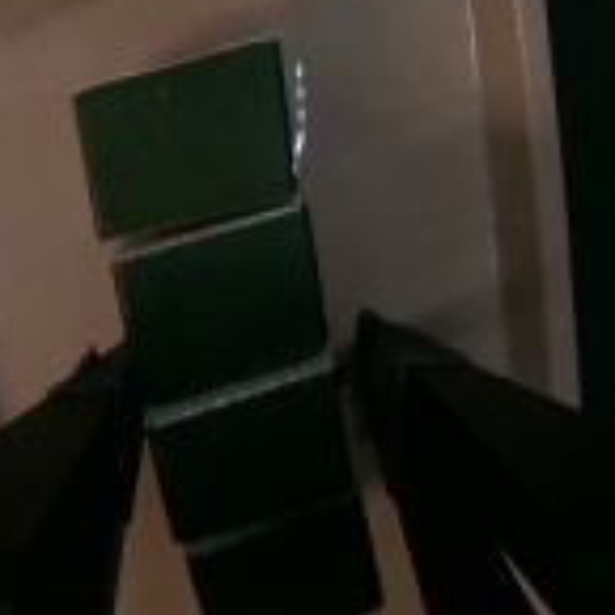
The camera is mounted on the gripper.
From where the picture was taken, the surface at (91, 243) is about 0.16 metres away.
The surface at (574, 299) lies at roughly 0.18 metres from the camera.
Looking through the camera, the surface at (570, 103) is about 0.17 metres away.
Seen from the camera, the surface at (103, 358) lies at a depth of 0.12 metres.
